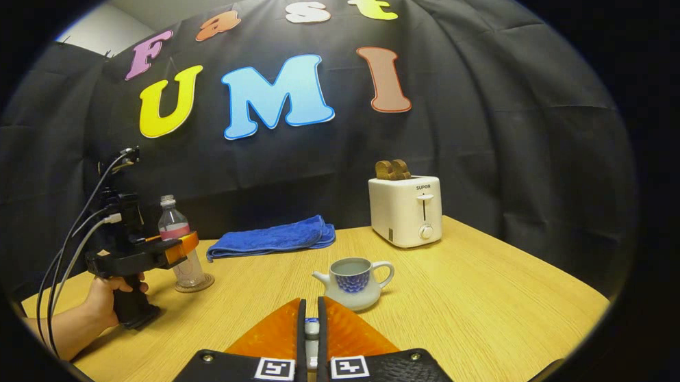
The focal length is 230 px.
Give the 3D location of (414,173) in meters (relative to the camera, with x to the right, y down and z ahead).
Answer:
(0.245, -0.066, 0.684)

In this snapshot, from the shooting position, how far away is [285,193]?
0.645m

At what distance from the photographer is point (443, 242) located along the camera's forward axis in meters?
0.456

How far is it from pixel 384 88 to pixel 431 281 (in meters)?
0.655

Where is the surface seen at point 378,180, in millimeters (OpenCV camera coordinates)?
(98, -31, 552)

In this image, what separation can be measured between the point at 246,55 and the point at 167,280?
84.3 cm

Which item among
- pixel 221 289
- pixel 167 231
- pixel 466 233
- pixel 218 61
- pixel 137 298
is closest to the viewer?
pixel 137 298

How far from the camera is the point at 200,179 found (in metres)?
0.604

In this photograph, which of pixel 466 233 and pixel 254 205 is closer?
pixel 466 233

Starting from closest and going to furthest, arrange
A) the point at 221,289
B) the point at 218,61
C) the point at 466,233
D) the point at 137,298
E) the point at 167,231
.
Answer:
the point at 137,298 < the point at 167,231 < the point at 221,289 < the point at 466,233 < the point at 218,61

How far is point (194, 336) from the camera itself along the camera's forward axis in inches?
6.94

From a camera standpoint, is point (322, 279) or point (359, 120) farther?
point (359, 120)

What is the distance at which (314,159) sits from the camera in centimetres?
64.2

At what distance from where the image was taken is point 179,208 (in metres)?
0.610

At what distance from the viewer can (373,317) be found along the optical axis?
0.234 m

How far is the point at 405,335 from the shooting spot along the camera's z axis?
18.7cm

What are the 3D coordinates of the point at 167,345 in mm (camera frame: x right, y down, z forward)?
(-212, 224, 140)

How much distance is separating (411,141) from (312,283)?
1.873 feet

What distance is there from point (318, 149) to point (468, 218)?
56.0 centimetres

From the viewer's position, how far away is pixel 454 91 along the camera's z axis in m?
0.637

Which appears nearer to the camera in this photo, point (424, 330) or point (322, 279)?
point (424, 330)

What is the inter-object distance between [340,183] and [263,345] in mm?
597

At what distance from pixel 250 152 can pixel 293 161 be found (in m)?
0.137
